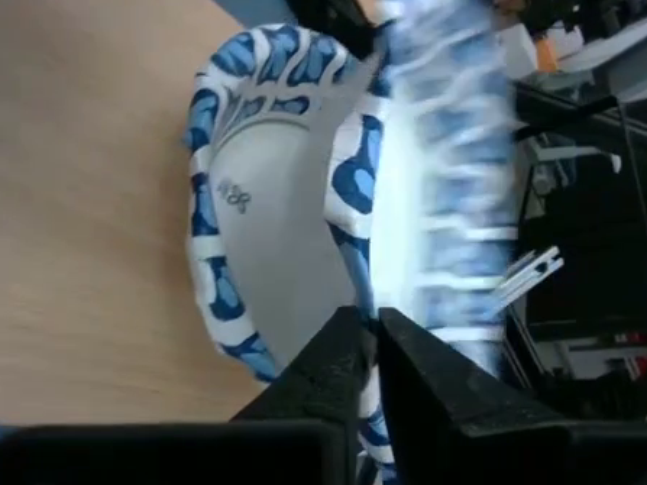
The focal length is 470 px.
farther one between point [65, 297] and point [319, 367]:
point [65, 297]
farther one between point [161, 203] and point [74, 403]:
point [161, 203]
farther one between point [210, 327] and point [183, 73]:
point [183, 73]
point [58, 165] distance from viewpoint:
6 inches
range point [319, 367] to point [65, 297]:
4 inches
